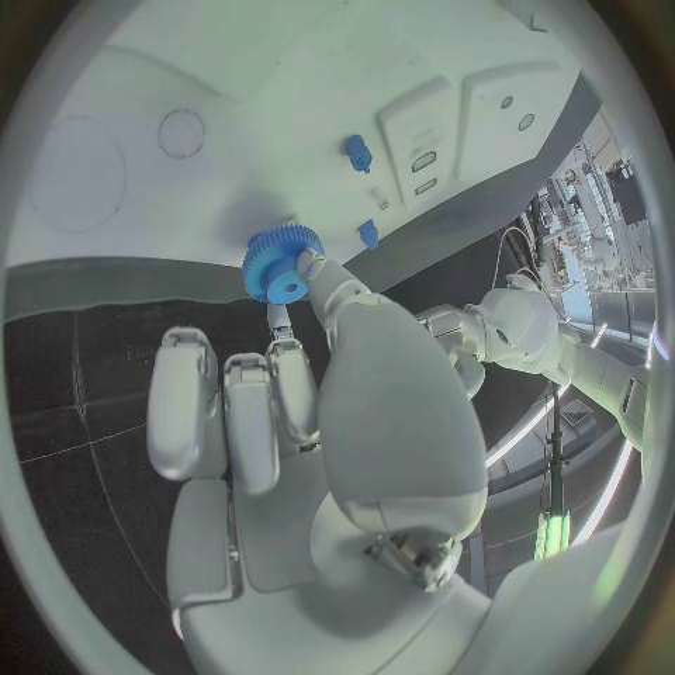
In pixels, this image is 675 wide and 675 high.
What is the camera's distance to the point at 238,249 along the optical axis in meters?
0.153

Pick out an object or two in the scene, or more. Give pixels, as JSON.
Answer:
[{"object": "gear", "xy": [281, 262]}]

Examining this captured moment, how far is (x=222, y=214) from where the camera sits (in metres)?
0.110

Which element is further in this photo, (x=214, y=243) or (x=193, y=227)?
(x=214, y=243)

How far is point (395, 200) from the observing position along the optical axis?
177 mm

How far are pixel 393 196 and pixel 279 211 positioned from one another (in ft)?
0.380

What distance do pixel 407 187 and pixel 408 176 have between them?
1.5cm

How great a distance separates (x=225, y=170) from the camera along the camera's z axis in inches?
3.25

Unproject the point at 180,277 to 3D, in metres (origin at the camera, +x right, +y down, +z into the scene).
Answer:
(-0.141, -0.044, 0.141)

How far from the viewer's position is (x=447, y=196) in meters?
0.194

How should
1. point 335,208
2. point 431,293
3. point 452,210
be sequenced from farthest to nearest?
point 431,293, point 452,210, point 335,208

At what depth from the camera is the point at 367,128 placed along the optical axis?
0.092 metres

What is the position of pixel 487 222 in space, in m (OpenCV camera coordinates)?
(0.384, -0.224, 0.338)

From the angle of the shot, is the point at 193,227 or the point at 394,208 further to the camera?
the point at 394,208

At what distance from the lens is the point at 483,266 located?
531mm

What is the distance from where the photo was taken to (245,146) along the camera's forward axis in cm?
7.6

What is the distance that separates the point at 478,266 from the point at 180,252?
783mm

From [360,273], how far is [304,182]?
0.887ft
